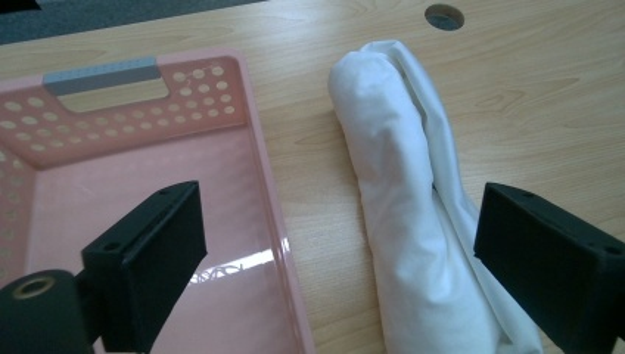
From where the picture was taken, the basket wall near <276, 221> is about nineteen centimetres away.
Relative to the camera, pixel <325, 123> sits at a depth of thirty-two centimetres.
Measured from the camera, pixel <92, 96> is thirty-two centimetres away.
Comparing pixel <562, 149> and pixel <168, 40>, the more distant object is pixel <168, 40>.
